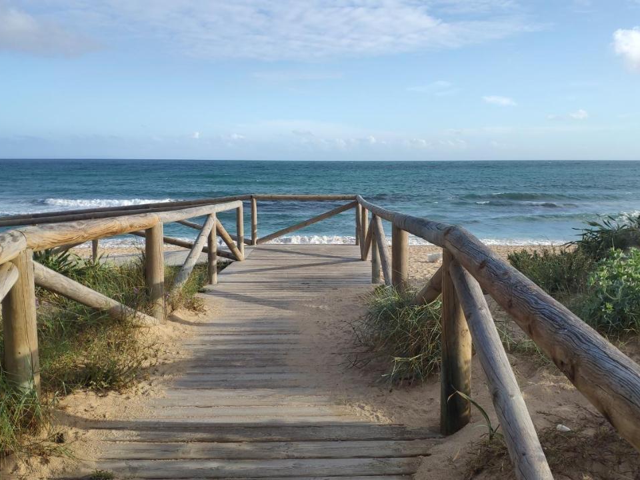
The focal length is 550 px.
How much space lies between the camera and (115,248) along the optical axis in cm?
1781

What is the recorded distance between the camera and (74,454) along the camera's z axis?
2727mm

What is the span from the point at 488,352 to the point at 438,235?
109 centimetres

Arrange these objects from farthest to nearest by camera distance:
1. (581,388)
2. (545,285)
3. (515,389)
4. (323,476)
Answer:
1. (545,285)
2. (323,476)
3. (515,389)
4. (581,388)

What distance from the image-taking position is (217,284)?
695 cm

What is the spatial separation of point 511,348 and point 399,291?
3.68 feet

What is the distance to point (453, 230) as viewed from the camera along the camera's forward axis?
113 inches

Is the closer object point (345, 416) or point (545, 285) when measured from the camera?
point (345, 416)

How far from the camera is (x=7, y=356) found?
2.91m

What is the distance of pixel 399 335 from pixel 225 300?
2755mm

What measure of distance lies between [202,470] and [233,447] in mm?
253

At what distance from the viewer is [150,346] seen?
13.5ft

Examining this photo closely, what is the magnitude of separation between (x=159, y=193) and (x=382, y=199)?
16.0 meters

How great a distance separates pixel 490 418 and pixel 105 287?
11.7 ft

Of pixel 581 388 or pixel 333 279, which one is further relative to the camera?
pixel 333 279

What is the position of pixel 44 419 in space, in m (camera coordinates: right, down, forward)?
(-1.43, 0.94, 2.91)

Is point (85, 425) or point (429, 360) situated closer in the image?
point (85, 425)

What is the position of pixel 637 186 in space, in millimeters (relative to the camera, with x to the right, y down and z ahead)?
(25500, -4314, 42903)

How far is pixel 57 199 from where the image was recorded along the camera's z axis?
112ft

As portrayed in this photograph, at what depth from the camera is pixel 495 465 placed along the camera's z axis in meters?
2.38

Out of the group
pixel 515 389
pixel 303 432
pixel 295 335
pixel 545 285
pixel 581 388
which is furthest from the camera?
pixel 545 285

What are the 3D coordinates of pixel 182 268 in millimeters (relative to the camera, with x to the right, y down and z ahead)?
(-1415, 292, 5687)

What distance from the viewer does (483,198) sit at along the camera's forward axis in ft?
110
